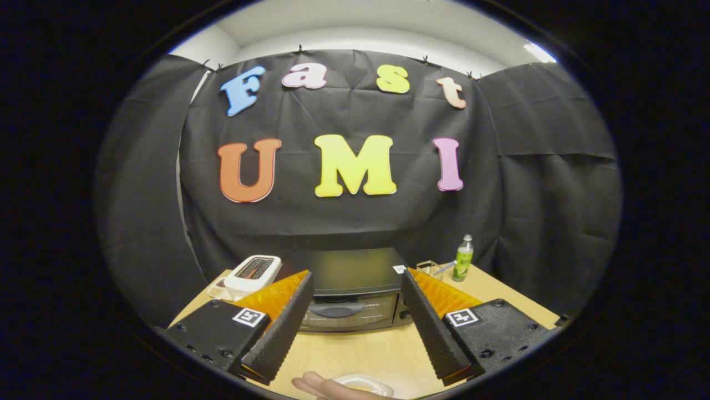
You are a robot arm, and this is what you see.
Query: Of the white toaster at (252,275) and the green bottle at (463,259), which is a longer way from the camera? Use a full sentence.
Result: When the white toaster at (252,275) and the green bottle at (463,259) are compared by camera distance, the farther is the green bottle.
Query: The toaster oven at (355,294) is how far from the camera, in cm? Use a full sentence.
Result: The estimated depth of the toaster oven at (355,294) from the camera is 29.8 cm.
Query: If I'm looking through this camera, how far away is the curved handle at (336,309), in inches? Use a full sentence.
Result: The curved handle at (336,309) is at a depth of 11.0 in.
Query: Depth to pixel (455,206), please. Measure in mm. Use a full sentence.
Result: The range from the camera to pixel (455,206) is 793 mm.
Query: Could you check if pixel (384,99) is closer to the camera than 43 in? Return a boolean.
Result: True
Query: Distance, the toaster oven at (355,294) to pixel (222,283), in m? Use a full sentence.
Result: Taking depth into account, the toaster oven at (355,294) and pixel (222,283) are 0.567 m apart.
